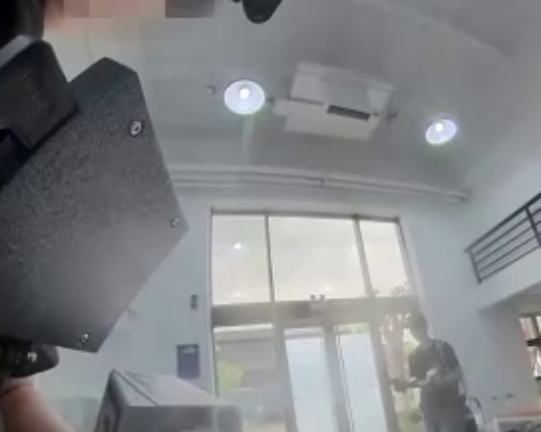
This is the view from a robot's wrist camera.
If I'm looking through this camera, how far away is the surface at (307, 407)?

4.040 meters

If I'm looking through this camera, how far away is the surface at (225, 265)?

5.282 meters

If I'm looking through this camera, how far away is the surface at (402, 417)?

3.933 meters

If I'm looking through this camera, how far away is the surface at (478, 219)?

5.466 meters

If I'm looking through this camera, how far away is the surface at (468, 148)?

5.629 meters

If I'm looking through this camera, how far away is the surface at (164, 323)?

4.383 meters

